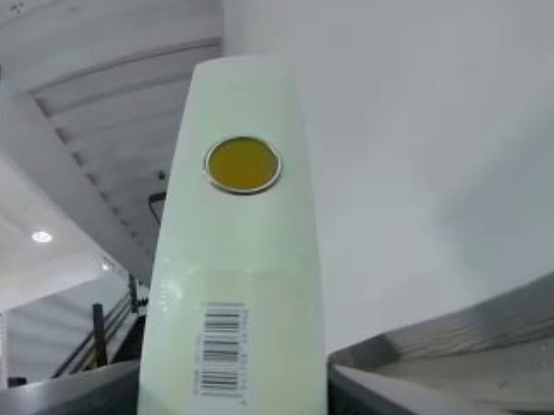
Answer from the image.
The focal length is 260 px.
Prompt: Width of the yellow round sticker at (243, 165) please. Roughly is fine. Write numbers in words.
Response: three centimetres

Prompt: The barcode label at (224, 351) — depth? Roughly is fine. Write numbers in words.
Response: eight centimetres

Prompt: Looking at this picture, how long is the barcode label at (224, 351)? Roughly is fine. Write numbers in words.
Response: three centimetres

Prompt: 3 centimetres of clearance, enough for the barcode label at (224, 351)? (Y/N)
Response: Y

